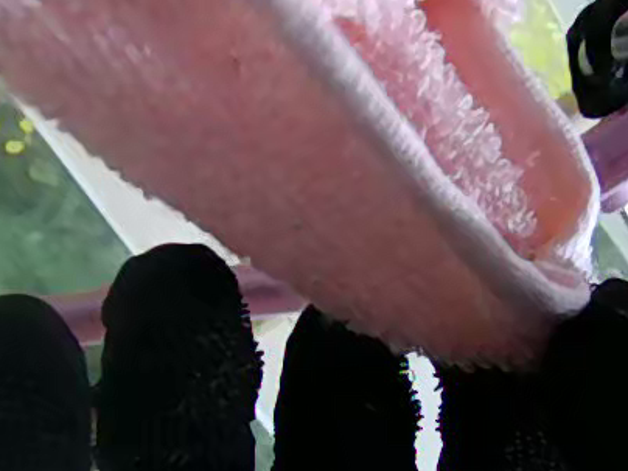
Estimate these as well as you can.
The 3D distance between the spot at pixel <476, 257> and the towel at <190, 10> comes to 4 cm.
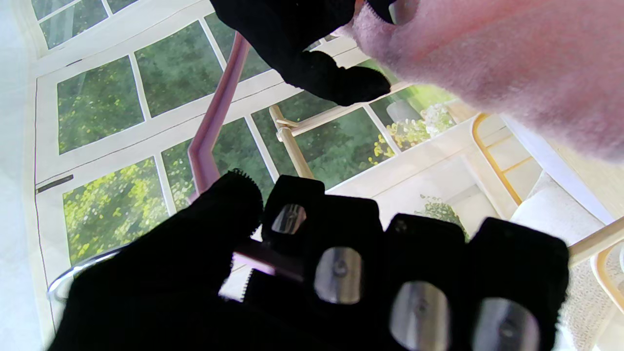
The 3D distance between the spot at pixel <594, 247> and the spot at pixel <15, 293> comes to 76 cm.
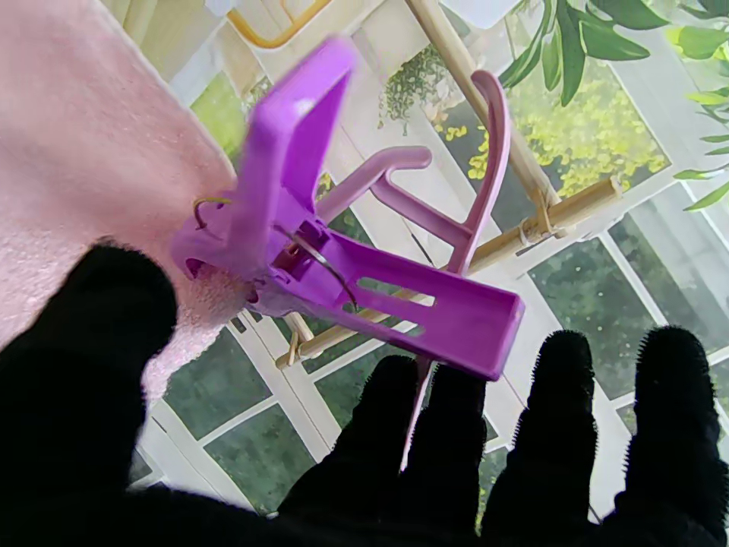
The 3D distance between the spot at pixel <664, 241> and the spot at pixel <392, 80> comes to 32 cm.
